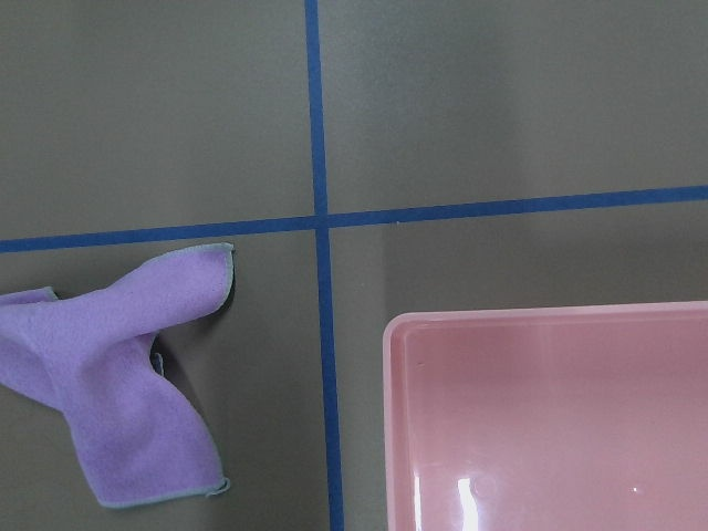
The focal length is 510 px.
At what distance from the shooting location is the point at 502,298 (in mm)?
367

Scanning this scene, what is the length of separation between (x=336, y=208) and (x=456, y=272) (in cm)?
10.1

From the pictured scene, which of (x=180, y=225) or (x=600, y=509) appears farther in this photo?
(x=180, y=225)

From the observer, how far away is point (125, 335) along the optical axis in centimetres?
33.1

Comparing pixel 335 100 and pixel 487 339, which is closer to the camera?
pixel 487 339

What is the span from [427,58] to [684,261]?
9.30 inches

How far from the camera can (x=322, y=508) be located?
366 mm

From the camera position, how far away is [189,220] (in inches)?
15.53

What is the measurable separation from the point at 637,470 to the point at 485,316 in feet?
0.61

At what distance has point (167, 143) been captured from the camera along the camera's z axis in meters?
0.40

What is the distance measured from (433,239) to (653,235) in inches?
6.08

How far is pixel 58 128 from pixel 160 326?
0.20m

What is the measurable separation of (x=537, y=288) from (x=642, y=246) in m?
0.08

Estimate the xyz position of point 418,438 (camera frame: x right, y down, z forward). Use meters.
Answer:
(0.045, 0.123, 0.361)

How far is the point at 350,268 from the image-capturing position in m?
0.38

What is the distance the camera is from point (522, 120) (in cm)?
37.8

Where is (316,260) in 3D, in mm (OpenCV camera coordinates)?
(-29, -3, 383)

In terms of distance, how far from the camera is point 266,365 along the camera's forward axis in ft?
1.25

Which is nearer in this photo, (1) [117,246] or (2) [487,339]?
(2) [487,339]

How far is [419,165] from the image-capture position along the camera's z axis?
382 mm

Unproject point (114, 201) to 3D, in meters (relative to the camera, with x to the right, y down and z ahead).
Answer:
(-0.189, -0.049, 0.401)
